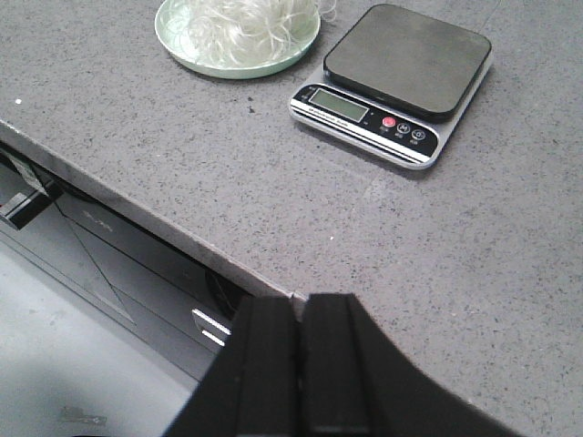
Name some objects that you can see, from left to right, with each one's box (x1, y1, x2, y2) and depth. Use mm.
1. light green plate: [155, 0, 321, 79]; 520 mm
2. white shredded noodle bundle: [186, 0, 336, 67]; 455 mm
3. digital kitchen scale: [289, 5, 492, 169]; 423 mm

